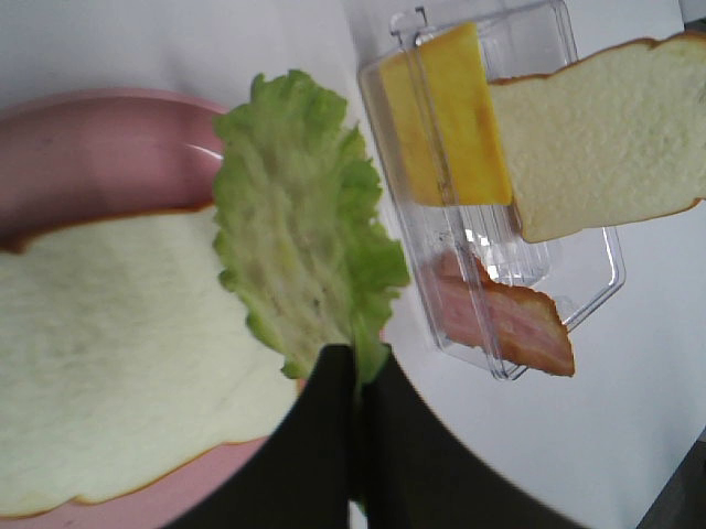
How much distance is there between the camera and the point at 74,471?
0.188 meters

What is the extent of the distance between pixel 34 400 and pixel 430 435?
0.503ft

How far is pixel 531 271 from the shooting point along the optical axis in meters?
0.379

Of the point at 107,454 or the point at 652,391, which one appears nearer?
the point at 107,454

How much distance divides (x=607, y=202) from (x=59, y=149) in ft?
0.942

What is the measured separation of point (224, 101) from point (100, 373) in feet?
0.421

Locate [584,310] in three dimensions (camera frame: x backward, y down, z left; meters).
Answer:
(-0.337, 0.043, -0.144)

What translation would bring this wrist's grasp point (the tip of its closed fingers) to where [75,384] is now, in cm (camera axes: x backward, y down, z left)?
(-6.5, 1.7, 9.3)

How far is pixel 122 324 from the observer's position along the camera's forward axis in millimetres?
193

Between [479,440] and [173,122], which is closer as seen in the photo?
[173,122]

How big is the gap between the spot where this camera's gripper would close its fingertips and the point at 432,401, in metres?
0.222

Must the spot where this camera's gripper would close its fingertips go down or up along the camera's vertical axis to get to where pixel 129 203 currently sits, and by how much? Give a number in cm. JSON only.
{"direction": "up", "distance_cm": 4.7}

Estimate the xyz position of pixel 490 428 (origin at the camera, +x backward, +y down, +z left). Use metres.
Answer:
(-0.357, 0.122, -0.091)

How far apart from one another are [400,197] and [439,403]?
0.419 feet

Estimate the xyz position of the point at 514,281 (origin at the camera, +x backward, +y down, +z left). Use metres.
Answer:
(-0.369, 0.028, -0.111)

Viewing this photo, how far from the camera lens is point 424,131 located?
268 mm

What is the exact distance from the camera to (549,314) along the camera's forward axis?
24.2cm

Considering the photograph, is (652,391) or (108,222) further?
(652,391)

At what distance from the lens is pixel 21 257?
7.03 inches

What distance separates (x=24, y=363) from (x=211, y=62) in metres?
0.146

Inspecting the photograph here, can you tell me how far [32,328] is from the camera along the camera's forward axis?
0.178m

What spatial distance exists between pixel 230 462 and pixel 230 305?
77 mm

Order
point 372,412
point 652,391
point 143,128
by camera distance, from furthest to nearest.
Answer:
1. point 652,391
2. point 143,128
3. point 372,412

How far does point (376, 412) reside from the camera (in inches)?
3.48

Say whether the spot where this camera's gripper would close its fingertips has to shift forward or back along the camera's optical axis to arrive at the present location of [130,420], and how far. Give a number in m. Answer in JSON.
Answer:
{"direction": "forward", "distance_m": 0.077}

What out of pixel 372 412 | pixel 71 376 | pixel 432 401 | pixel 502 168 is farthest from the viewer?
pixel 432 401

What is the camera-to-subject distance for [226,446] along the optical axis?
0.224m
